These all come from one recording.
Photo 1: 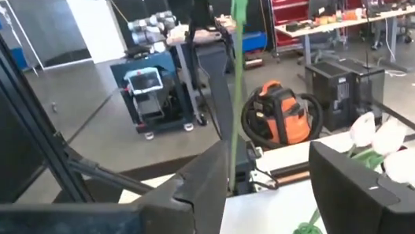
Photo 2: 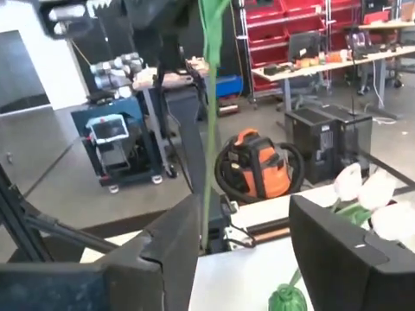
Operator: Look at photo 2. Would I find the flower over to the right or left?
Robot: Right
